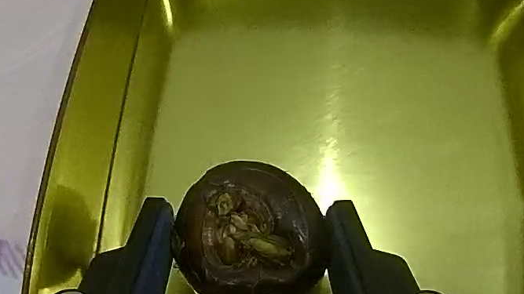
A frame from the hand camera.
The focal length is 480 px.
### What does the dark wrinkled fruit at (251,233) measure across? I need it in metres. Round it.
0.04m

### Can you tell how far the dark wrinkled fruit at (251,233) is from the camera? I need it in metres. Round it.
0.11m

